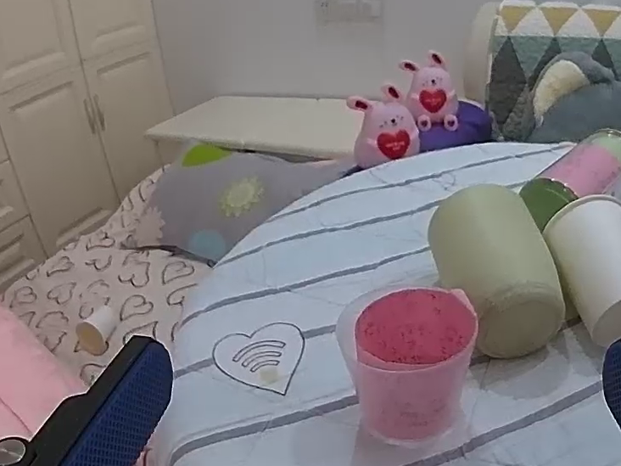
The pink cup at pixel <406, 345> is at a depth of 0.263 m.
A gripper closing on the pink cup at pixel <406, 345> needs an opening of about 0.062 m.
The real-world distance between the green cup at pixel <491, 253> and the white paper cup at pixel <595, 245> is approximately 0.071 m.
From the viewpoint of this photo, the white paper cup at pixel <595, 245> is 0.321 m away.
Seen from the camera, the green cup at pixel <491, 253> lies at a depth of 0.319 m.
